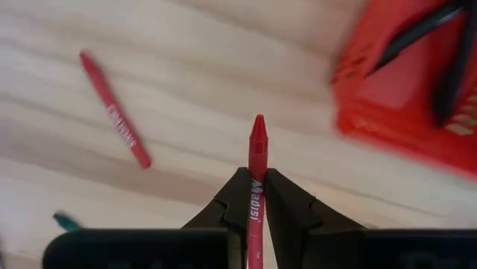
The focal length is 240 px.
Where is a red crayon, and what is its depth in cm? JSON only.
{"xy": [123, 126], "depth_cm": 17.3}
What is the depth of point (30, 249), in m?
0.23
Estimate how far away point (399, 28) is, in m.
0.15
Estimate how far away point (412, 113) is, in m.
0.17
